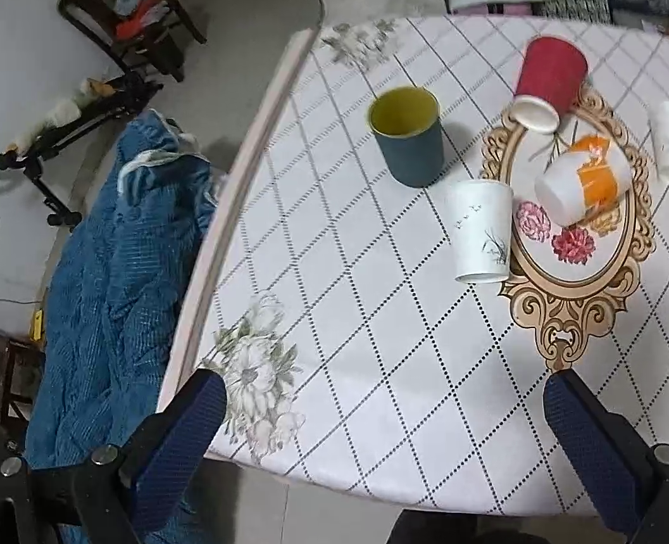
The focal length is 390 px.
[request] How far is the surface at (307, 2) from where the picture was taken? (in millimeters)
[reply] I'd say 1922 mm.
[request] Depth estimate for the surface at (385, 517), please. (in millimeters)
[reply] It's roughly 964 mm from the lens.
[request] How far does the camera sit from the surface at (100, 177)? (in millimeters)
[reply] 1942 mm, roughly.
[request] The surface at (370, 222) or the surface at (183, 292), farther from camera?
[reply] The surface at (183, 292).
